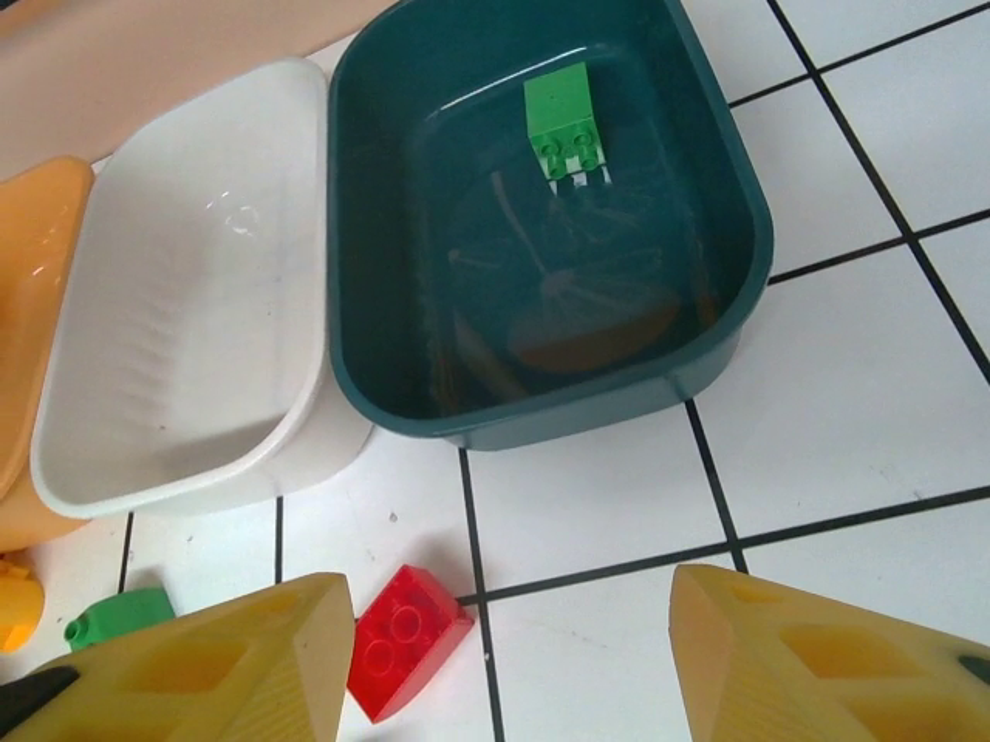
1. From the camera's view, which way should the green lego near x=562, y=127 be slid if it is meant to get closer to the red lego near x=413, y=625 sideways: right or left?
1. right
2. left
2
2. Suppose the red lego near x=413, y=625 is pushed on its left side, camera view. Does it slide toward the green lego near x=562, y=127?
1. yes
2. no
1
